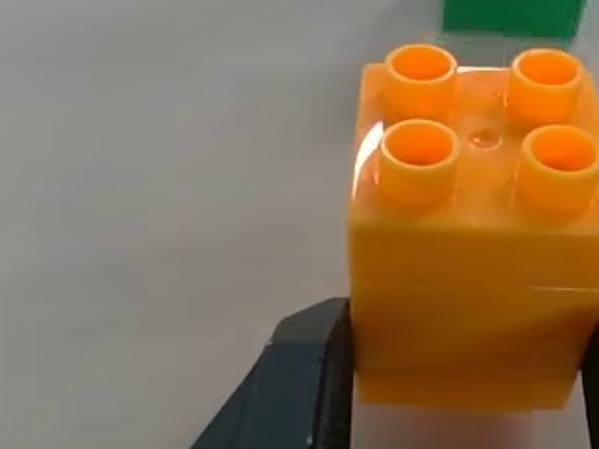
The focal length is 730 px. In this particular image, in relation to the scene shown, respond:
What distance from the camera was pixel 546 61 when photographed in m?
0.095

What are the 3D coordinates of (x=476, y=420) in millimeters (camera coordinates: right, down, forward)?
(25, 28, 101)

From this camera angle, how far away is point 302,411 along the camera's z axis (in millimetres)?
70

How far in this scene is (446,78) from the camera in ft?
0.305

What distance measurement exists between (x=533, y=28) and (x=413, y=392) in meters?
0.115

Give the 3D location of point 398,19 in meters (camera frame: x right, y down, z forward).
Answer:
(0.025, -0.051, 0.183)

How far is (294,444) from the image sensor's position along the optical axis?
0.066m

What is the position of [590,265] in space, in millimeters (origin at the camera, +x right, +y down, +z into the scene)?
(34, 5, 80)

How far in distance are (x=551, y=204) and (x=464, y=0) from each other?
0.112m

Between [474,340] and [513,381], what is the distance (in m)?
0.010

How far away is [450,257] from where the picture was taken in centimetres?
8.3

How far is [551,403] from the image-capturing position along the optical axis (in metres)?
0.098

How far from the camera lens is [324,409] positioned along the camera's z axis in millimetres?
73

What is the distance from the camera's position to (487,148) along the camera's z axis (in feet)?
0.293

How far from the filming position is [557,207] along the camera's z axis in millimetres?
79
